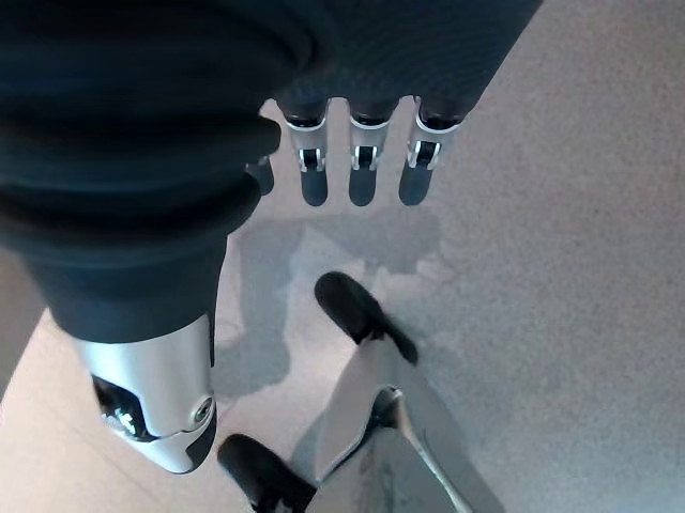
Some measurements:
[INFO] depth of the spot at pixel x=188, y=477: 61 cm
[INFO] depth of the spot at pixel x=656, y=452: 45 cm
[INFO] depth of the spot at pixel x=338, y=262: 53 cm
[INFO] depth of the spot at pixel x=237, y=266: 57 cm
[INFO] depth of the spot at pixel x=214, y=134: 6 cm
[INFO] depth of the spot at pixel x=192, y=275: 8 cm
